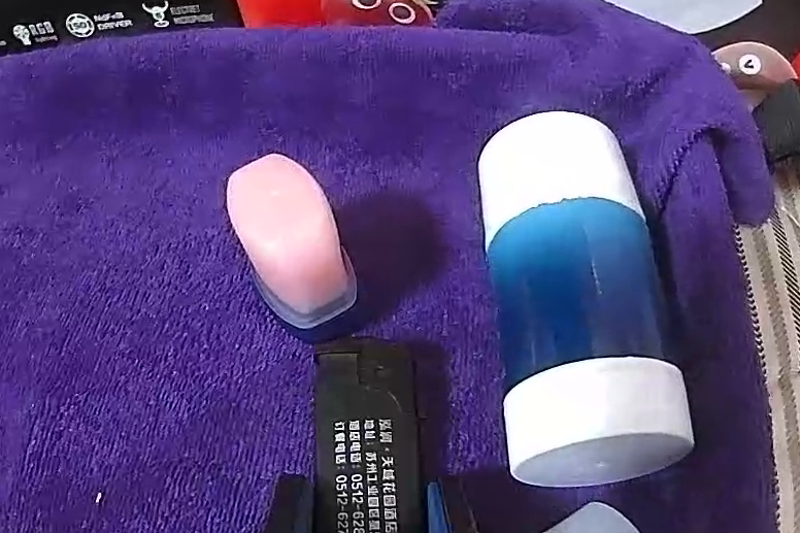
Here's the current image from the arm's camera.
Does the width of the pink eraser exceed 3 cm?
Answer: No
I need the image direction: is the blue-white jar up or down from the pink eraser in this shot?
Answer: Down
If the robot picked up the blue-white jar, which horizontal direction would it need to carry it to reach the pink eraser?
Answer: Left
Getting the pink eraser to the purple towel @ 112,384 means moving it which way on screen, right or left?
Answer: Left
